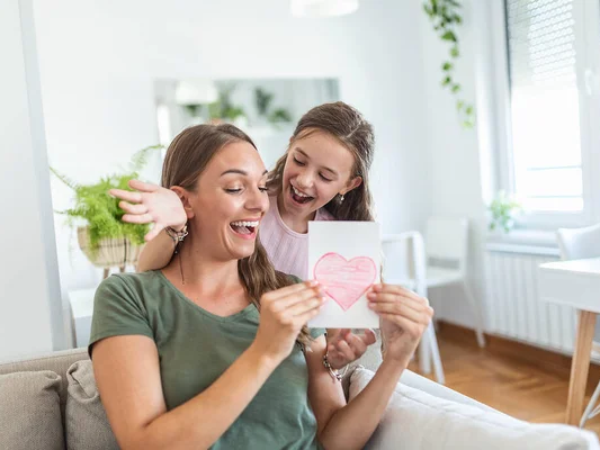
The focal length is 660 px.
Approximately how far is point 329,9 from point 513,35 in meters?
1.22

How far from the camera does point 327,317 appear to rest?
3.66 feet

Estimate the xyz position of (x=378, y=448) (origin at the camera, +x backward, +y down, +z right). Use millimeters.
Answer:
(-1328, 447, 158)

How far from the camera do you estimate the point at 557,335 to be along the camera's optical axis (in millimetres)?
3476

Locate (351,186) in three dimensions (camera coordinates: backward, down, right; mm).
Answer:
(-1866, -109, 146)

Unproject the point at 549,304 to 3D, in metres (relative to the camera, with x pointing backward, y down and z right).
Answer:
(-3.49, 0.42, 1.31)

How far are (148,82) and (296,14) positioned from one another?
1007 millimetres

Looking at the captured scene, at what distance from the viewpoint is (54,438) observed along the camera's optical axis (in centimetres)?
142

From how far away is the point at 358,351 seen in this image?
4.10ft

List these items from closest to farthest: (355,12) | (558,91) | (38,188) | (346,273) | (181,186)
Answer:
(346,273), (181,186), (38,188), (558,91), (355,12)

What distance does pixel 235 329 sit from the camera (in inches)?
50.8

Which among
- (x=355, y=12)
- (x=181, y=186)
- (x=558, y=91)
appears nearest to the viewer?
(x=181, y=186)

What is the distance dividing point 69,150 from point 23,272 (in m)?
2.13

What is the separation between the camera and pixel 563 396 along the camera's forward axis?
3.17 metres

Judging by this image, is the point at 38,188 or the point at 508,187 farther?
the point at 508,187

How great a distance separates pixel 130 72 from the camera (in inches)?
149

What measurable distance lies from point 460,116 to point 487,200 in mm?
561

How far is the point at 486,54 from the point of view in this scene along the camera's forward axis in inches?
159

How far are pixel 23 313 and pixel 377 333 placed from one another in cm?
93

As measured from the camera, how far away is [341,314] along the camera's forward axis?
112 cm

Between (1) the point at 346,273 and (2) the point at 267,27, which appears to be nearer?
(1) the point at 346,273

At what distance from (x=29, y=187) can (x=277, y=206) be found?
0.67 m

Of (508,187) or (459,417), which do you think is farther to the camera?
(508,187)
